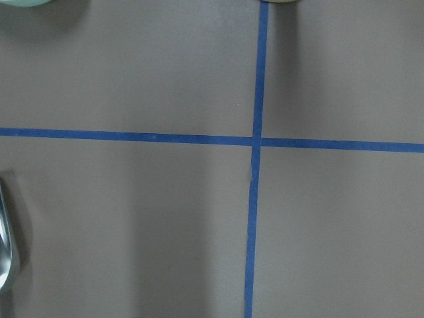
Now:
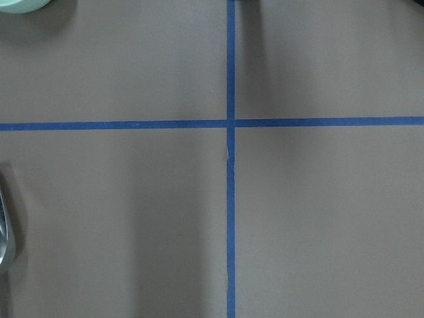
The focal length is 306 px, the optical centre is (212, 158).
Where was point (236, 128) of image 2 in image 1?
[262, 147]
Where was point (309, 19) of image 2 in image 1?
[351, 29]
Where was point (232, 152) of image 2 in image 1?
[256, 173]
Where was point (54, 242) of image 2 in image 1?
[61, 258]
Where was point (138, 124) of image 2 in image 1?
[154, 136]
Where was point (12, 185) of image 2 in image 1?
[16, 195]
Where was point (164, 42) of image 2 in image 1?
[187, 47]
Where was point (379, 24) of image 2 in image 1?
out of view
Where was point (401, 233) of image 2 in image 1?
out of view
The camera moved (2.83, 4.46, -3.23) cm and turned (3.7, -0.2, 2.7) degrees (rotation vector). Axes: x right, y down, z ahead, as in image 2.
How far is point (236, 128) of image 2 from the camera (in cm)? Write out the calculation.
Same point in image 1: (262, 147)
Lens distortion: small
With the camera's turn undone = (262, 147) rotated by (-3.7, 0.2, -2.7) degrees = (263, 164)
Parallax in y = 164 - 128 = 36 px
Pixels from centre = 164 - 158 = 6 px
Depth = (focal length * move down - pixels from centre * move ahead) / parallax = (306 * 4.46 - 6 * (-3.23)) / 36 = (1364.76 - (-19.38)) / 36 = 1384.14 / 36 = 38.4 cm
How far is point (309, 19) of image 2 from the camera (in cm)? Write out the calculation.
Same point in image 1: (351, 29)
Lens distortion: small
With the camera's turn undone = (351, 29) rotated by (-3.7, 0.2, -2.7) degrees = (343, 45)
Parallax in x = 343 - 309 = 34 px
Pixels from centre = 343 - 212 = 131 px
Depth = (focal length * move right - pixels from centre * move ahead) / parallax = (306 * 2.83 - 131 * (-3.23)) / 34 = (865.98 - (-423.13)) / 34 = 1289.11 / 34 = 37.9 cm
